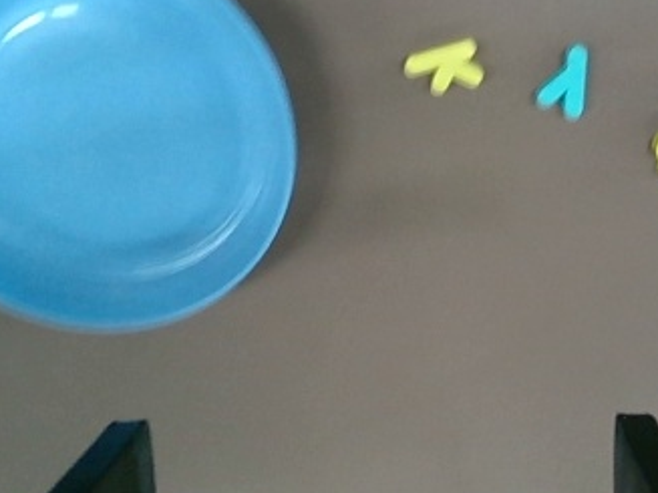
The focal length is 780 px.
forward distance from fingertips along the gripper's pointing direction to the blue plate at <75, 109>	214 mm
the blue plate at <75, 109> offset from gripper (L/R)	left 163 mm
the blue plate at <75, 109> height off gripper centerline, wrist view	up 57 mm
